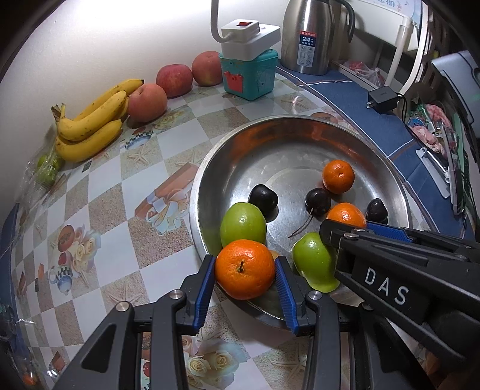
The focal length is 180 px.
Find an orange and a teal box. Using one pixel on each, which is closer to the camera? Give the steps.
Orange: pixel (244, 264), depth: about 10.3 cm
Teal box: pixel (249, 80), depth: about 23.4 cm
Compare the depths: 10.3 < 23.4
Closer to the camera: orange
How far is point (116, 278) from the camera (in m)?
0.158
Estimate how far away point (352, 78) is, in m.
0.347
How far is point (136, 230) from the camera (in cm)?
18.0
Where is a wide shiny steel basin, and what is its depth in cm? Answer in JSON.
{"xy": [284, 153], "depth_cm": 21.4}
